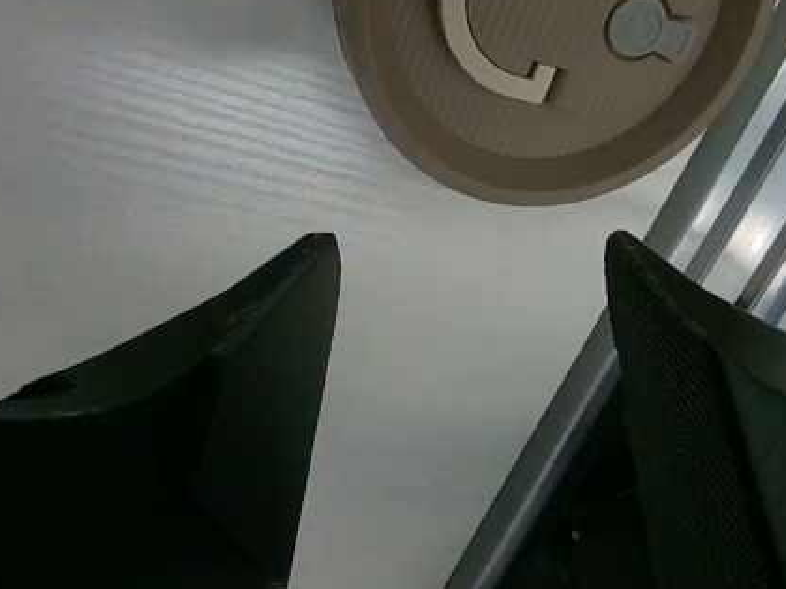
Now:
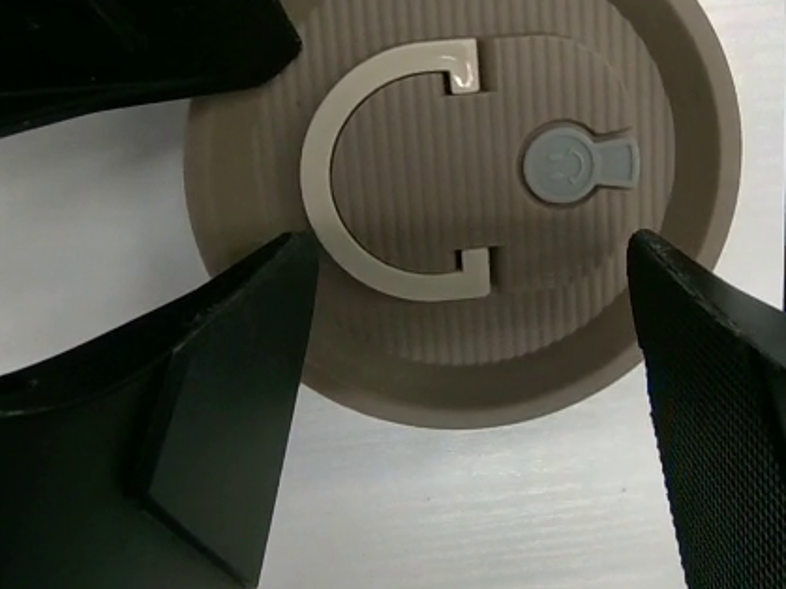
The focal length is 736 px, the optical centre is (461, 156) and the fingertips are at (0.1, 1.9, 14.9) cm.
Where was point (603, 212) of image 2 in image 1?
[644, 72]
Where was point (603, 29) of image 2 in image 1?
out of view
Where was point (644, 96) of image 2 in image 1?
out of view
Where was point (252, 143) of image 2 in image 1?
out of view
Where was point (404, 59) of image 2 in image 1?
out of view
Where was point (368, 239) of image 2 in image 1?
[479, 26]
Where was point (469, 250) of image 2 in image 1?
[544, 65]
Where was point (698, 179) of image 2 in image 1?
[712, 73]
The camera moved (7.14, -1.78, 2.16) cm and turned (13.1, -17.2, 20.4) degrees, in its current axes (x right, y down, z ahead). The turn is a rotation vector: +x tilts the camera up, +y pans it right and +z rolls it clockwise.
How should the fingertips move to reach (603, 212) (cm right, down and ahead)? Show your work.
Same point in image 1: (644, 72)
Lens distortion: small
With the camera's turn undone = (644, 72) rotated by (-13.1, 17.2, -20.4) degrees = (881, 131)
Parallax in x = 881 - 603 = 278 px
Pixels from centre = 881 - 461 = 420 px
Depth = (focal length × move right - pixels from centre × move ahead) / parallax = (736 × 7.14 - 420 × 2.16) / 278 = (5255.04 - 907.2) / 278 = 4347.84 / 278 = 15.6 cm
Right of the camera = (x - centre x) × depth / focal length = (603 - 461) × 15.6 / 736 = 3.0 cm
Down from the camera = (y - centre y) × depth / focal length = (212 - 156) × 15.6 / 736 = 1.2 cm
From the fingertips = (right, down, depth) - fingertips = (3.0, 1.2, 15.6) - (0.1, 1.9, 14.9) = (2.9, -0.7, 0.7) cm
Between the fingers? maybe
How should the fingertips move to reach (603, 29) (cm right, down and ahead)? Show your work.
Same point in image 1: out of view, so can't triangulate
Estimated depth ≈ 15.2 cm
Right of the camera = (x - centre x) × depth / focal length = (603 - 461) × 15.2 / 736 = 2.9 cm
Down from the camera = (y - centre y) × depth / focal length = (29 - 156) × 15.2 / 736 = -2.6 cm
From the fingertips = (right, down, depth) - fingertips = (2.9, -2.6, 15.2) - (0.1, 1.9, 14.9) = (2.8, -4.5, 0.3) cm
Between the fingers? no
